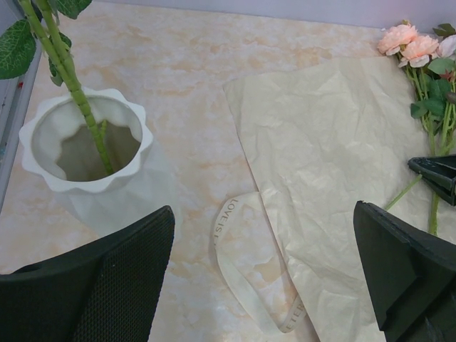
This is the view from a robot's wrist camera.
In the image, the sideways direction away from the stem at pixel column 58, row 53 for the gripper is right.
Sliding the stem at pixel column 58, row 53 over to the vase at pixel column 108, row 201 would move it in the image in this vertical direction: down.
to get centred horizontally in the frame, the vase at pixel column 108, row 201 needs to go right.
